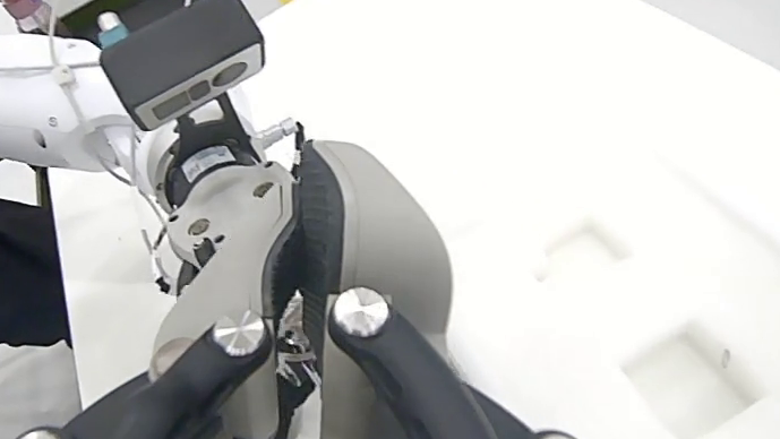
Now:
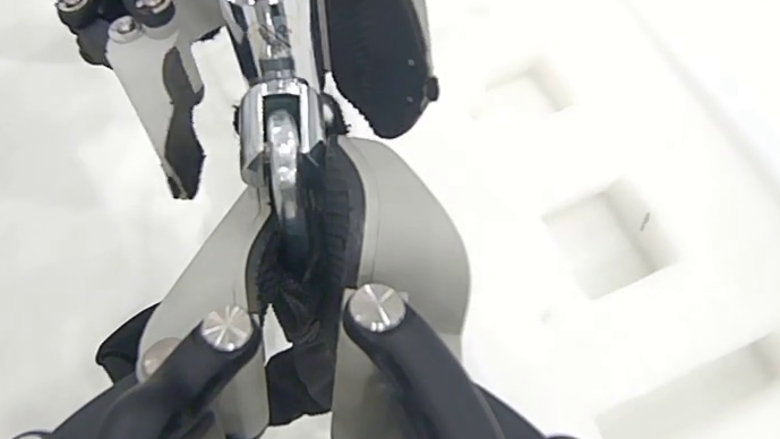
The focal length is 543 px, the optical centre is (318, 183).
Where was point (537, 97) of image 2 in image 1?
[595, 252]
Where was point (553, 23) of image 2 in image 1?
[596, 184]
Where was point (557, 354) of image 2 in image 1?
out of view
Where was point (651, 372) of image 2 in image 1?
out of view
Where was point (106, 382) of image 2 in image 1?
out of view
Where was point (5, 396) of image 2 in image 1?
out of view
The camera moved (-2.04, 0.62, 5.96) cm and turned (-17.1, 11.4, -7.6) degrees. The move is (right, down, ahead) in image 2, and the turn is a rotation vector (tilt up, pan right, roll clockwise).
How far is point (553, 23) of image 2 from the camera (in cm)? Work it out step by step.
Match in image 1: (596, 184)
Lens distortion: small
Corrected for the turn = (596, 184) rotated by (17.1, -11.4, 7.6) degrees = (485, 53)
Parallax in x = 485 − 553 = -68 px
Pixels from centre = 485 − 318 = 167 px
Depth = (focal length × move right − pixels from centre × move ahead) ÷ parallax = (543 × (-2.04) − 167 × 5.96) ÷ (-68) = (-1107.72 − 995.32) ÷ (-68) = -2103.04 ÷ (-68) = 30.9 cm
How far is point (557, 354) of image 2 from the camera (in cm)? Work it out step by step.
Match in image 1: out of view, so can't triangulate
Depth ≈ 25.5 cm
